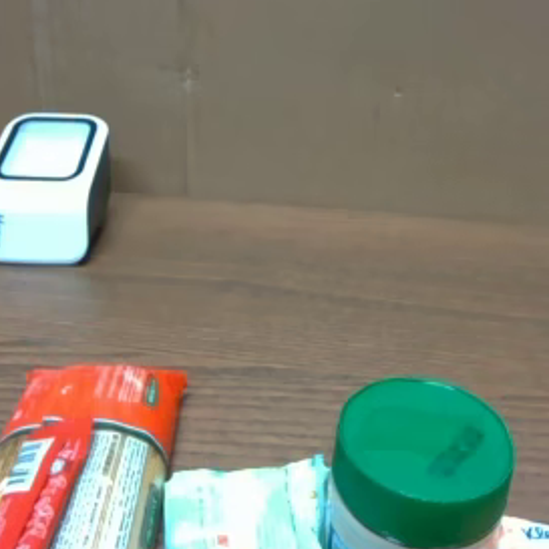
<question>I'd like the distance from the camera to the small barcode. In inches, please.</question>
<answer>10.6in</answer>
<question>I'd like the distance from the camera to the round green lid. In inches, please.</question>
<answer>9.1in</answer>
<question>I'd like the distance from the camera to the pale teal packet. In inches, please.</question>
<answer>10.9in</answer>
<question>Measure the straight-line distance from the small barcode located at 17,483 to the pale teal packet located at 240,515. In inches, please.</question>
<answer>3.7in</answer>
